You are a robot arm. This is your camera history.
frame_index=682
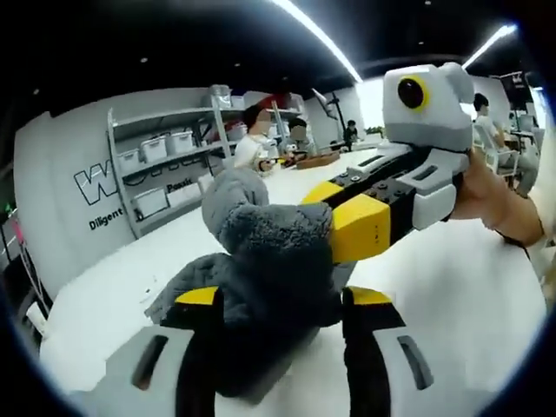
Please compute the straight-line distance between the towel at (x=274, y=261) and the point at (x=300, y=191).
approx. 60.6 cm
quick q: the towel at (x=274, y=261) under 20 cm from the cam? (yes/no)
yes
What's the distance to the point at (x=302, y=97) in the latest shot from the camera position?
approx. 541.8 cm
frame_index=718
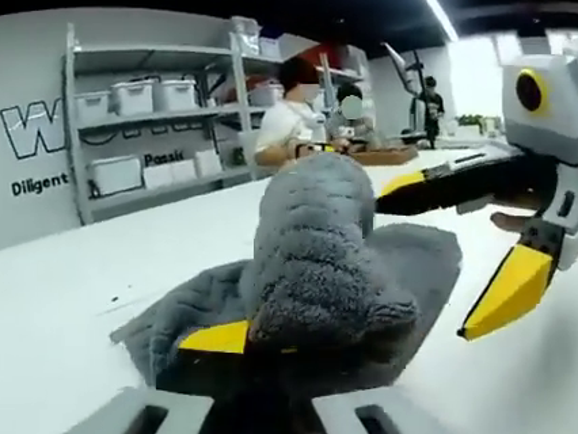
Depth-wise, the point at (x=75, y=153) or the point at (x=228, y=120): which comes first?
the point at (x=75, y=153)
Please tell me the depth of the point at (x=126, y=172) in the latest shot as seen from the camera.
approx. 195.3 cm
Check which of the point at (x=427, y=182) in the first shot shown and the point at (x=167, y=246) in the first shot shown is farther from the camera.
the point at (x=167, y=246) in the first shot shown
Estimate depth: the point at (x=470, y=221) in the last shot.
approx. 41.1 cm
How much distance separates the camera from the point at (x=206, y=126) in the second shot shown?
approx. 288.6 cm
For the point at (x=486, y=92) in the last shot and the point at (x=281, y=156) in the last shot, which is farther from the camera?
the point at (x=486, y=92) in the last shot
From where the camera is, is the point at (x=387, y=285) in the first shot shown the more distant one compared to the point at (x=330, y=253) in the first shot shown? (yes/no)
yes
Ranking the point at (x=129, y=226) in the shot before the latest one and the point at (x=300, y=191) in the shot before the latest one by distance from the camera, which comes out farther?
the point at (x=129, y=226) in the shot before the latest one
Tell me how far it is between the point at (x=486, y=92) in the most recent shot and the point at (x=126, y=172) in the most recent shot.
approx. 568.1 cm
